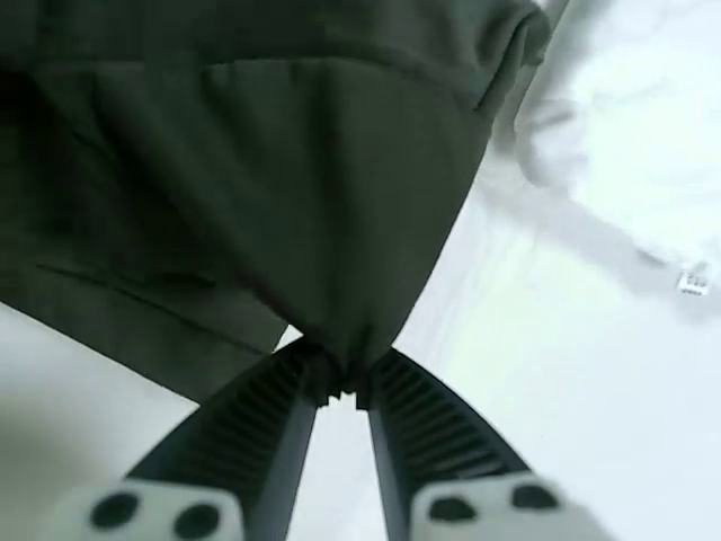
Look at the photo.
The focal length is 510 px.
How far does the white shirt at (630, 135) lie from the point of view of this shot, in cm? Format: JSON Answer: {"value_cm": 18.6}
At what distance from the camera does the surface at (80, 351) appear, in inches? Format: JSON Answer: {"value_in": 7.4}
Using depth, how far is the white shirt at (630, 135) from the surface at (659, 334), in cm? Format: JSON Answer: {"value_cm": 9.3}
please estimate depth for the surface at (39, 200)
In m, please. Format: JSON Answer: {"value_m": 0.175}
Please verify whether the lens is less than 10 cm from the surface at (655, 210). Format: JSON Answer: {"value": false}
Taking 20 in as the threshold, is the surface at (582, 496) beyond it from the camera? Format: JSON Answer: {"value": false}
